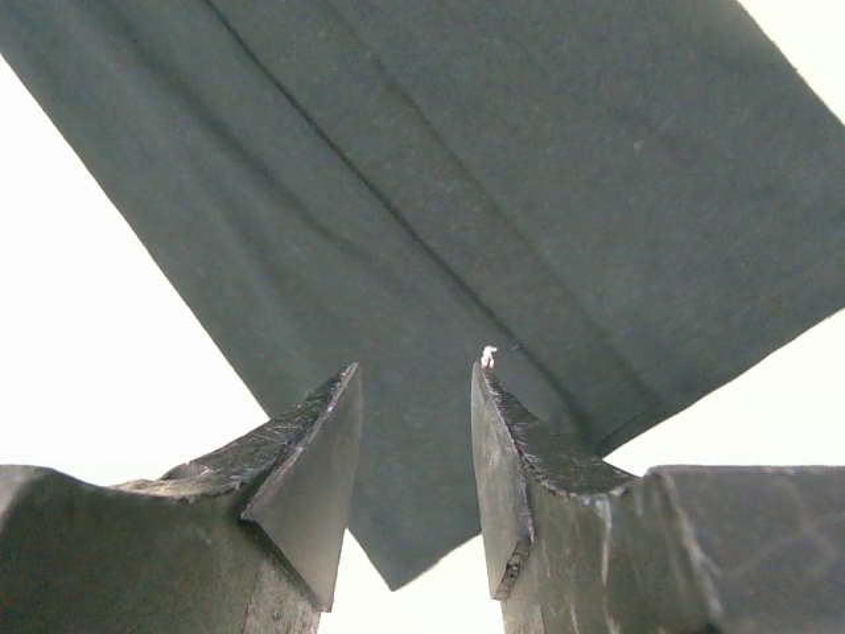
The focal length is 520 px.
lateral gap from the jaws to the black cloth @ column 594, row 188 (m):
right by 0.074
forward end effector travel left to the black cloth (m):
0.104
